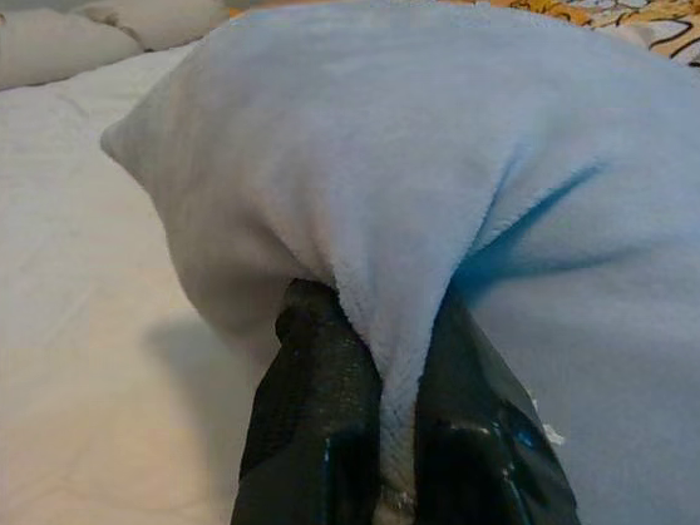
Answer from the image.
Depth to the spot at x=354, y=258, please. Answer in mm.
=> 74
camera to the spot at x=604, y=490 distance pls
Answer in mm.
=> 76
Camera-wise, the spot at x=644, y=212 or the spot at x=373, y=417, which is closer?
=> spot at x=373, y=417
How far is the spot at x=573, y=328 from where the picture was taken (mm)?
=> 89
Is the spot at x=588, y=460 farther from the camera than the spot at x=381, y=78, or is it the other way around?
=> spot at x=381, y=78
I'm wondering how far the spot at x=604, y=490 is from the spot at x=373, y=417. Answer in mm.
=> 40
